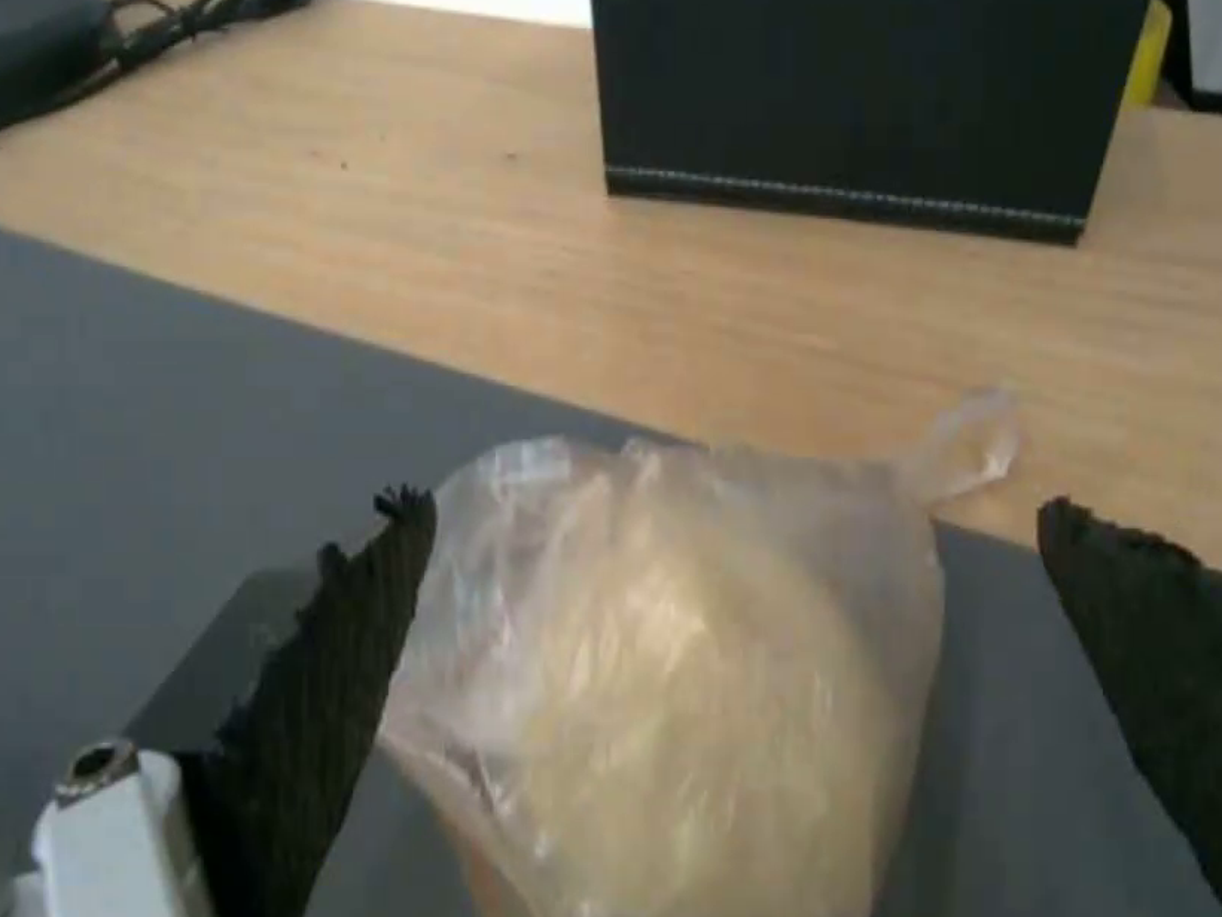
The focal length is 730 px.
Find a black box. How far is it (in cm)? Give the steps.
Pixel: (868, 98)
Endpoints: (600, 112), (1118, 112)
Span in the image = 1118 - 600 = 518 px
Actual span ≈ 19.4 cm
Distance = focal length × actual span / span in the image = 730 × 19.4 / 518 = 27.3 cm
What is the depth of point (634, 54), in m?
0.29
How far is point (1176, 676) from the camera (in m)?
0.09
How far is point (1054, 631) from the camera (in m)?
0.18
